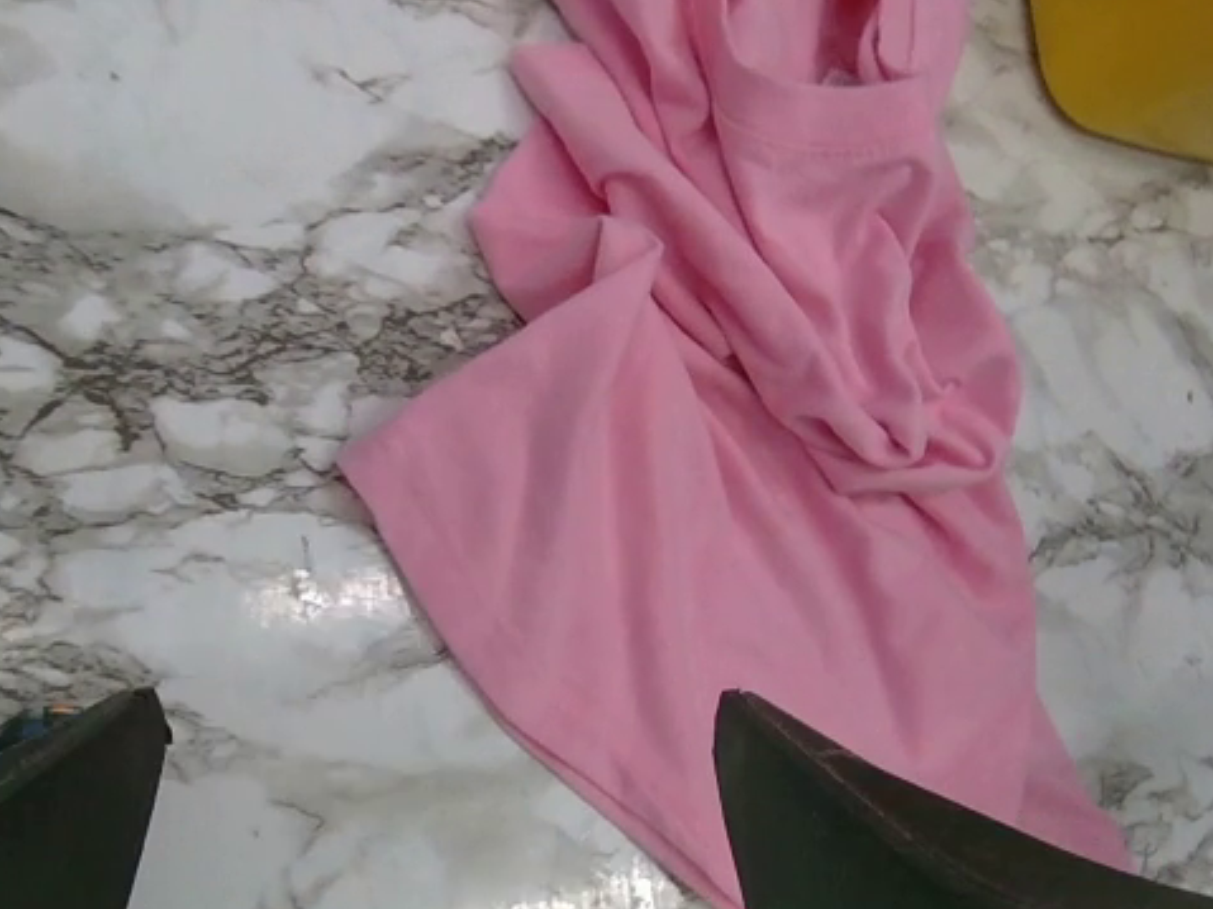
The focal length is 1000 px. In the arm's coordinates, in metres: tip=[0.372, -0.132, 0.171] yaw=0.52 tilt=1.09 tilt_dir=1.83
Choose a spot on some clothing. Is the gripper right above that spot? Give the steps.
Clothing: pixel (712, 482)
Going straight down, the gripper lands at: (221, 729)
Offset right in the picture ≈ 0.168 m
Offset up in the picture ≈ 0.088 m
Picture right, in the arm's axes = (cos(yaw), sin(yaw)) = (cos(0.52), sin(0.52)) = (0.868, 0.497)
Picture up, in the arm's axes = (-sin(yaw), cos(yaw)) = (-0.497, 0.868)
Move = offset right × picture right + offset up × picture up = 0.168 × (0.868, 0.497) + 0.088 × (-0.497, 0.868) = (0.102, 0.160) m
New position = tip + move = (0.372, -0.132) + (0.102, 0.160) = (0.474, 0.028) m
Distance to move = √(0.102² + 0.160²) = 0.190 m
Lined up (within 0.02 m)? 0.190 ≥ 0.02, so no
